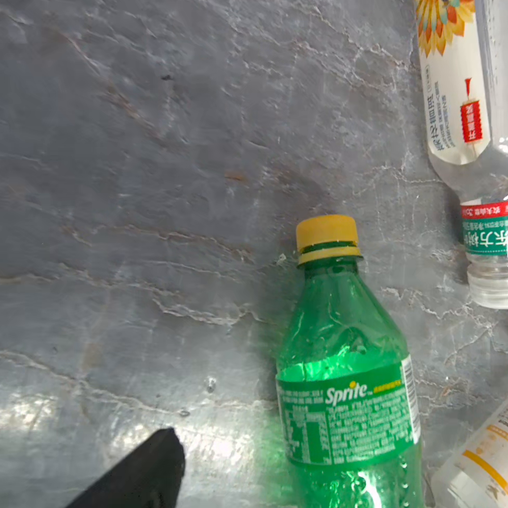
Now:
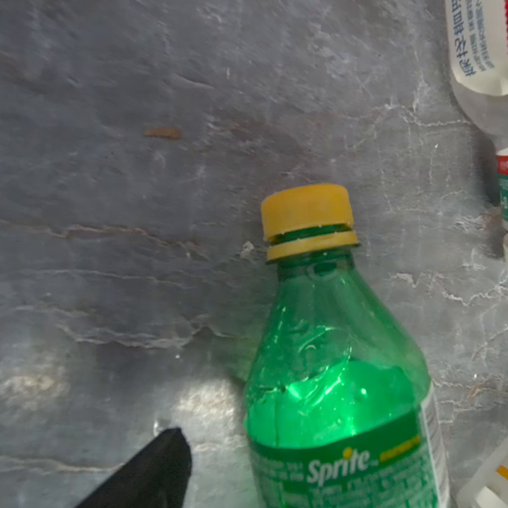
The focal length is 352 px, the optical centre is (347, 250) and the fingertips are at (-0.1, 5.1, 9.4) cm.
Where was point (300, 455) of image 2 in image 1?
[321, 385]
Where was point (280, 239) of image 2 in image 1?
[309, 249]
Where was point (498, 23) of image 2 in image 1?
[456, 119]
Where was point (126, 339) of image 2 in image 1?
[195, 315]
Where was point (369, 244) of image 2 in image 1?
[367, 264]
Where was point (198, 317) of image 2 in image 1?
[244, 305]
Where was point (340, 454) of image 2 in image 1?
[348, 385]
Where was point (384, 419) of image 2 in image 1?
[378, 366]
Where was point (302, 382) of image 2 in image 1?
[319, 354]
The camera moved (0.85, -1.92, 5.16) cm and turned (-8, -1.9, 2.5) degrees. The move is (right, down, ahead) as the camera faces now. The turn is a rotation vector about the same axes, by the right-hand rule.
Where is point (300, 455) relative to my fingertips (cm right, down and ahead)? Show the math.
Same point in image 1: (321, 385)
Lens distortion: small
Without the rotation = (321, 385) rotated by (8, 1.9, -2.5) degrees = (338, 332)
Shift in y = 332 − 455 = -123 px
Pixels from centre = 332 − 250 = 82 px
Depth = (focal length × move down − pixels from centre × move ahead) ÷ shift = (352 × (-1.92) − 82 × 5.16) ÷ (-123) = (-675.84 − 423.12) ÷ (-123) = -1098.96 ÷ (-123) = 8.9 cm
Right of the camera ≈ -1.2 cm
Down from the camera ≈ 4.9 cm
Offset = (right, down, depth) − fingertips = (-1.2, 4.9, 8.9) − (-0.1, 5.1, 9.4) = (-1.1, -0.2, -0.5) cm
Between the fingers? yes
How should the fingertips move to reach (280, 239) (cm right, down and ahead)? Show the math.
Same point in image 1: (309, 249)
Lens distortion: small
Without the rotation = (309, 249) rotated by (8, 1.9, -2.5) degrees = (319, 201)
Shift in x = 319 − 280 = 39 px
Pixels from centre = 319 − 347 = -28 px
Depth = (focal length × move right − pixels from centre × move ahead) ÷ shift = (352 × 0.85 − (-28) × 5.16) ÷ 39 = (299.2 − (-144.48)) ÷ 39 = 443.68 ÷ 39 = 11.4 cm
Right of the camera = (x − centre x) × depth ÷ focal length = (280 − 347) × 11.4 ÷ 352 = -2.2 cm
Down from the camera = (y − centre y) × depth ÷ focal length = (239 − 250) × 11.4 ÷ 352 = -0.4 cm
Offset = (right, down, depth) − fingertips = (-2.2, -0.4, 11.4) − (-0.1, 5.1, 9.4) = (-2.1, -5.5, 2.0) cm
Between the fingers? no
